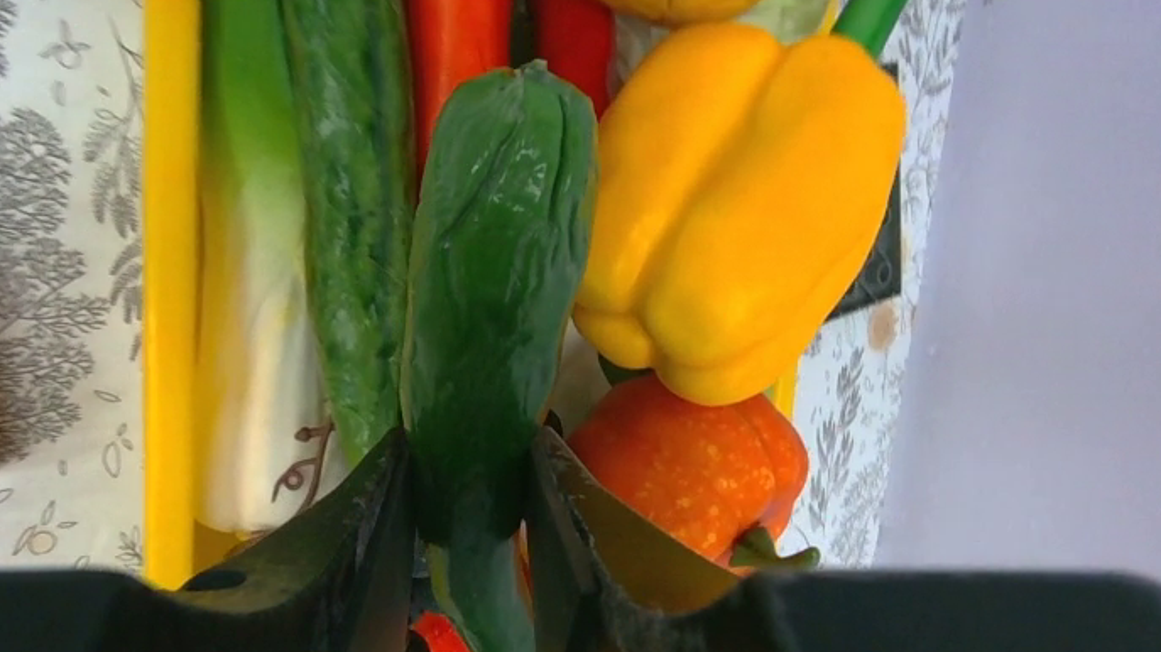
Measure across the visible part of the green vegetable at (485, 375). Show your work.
Physical size ≈ 2.4 cm
Opposite edges: (404, 366), (553, 384)
Apparent size = √((553 − 404)² + (384 − 366)²) = 150 px
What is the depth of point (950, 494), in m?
0.446
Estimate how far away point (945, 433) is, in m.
0.449
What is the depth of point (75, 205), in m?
0.220
